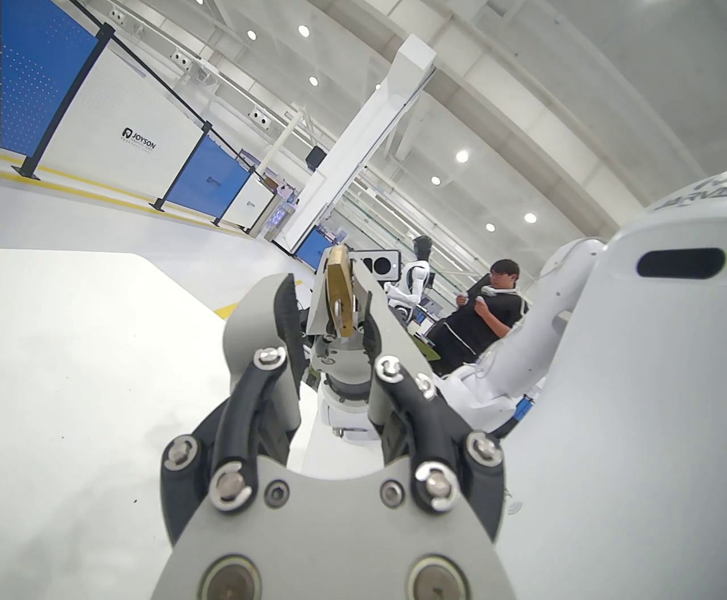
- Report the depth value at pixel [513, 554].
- 0.17 m.
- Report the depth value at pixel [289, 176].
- 6.17 m.
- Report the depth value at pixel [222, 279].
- 2.70 m.
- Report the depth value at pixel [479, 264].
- 6.53 m.
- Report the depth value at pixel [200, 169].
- 3.29 m.
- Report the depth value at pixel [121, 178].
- 2.48 m.
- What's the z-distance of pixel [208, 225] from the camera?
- 3.92 m.
